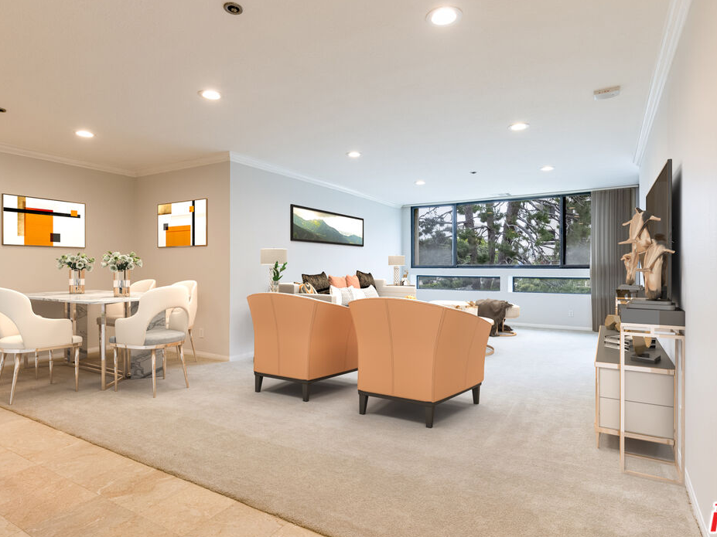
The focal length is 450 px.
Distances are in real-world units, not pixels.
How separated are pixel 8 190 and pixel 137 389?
10.00 ft

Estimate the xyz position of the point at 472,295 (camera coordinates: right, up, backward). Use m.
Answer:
(2.29, -0.55, -9.02)

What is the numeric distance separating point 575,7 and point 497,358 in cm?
405

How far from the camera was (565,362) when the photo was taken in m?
5.33

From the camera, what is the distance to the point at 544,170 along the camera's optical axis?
6372mm

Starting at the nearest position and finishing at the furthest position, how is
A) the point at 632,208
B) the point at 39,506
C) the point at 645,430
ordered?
the point at 39,506 < the point at 645,430 < the point at 632,208

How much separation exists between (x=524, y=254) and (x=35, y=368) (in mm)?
7840

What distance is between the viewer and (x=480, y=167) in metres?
6.20

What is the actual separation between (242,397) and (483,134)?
3523mm

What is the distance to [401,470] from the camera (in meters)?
2.46

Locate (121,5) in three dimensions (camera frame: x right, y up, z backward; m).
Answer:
(-1.28, 1.42, -2.40)

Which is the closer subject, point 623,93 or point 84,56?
point 84,56

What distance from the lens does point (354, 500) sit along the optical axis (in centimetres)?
214

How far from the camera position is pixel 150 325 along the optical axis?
14.6 ft

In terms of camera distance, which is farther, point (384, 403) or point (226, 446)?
point (384, 403)

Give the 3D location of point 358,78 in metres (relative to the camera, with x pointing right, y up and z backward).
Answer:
(0.00, 1.42, -3.34)

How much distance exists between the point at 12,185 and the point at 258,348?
12.4 feet

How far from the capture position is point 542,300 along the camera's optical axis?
8.36 metres

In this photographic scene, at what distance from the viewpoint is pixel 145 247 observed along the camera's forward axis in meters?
6.37

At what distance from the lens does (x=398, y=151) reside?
5.43 meters

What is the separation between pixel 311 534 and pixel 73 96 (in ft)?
12.3

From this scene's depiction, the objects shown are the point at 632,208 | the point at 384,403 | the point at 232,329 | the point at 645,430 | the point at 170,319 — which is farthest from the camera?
the point at 632,208

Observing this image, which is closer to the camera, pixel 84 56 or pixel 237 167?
pixel 84 56
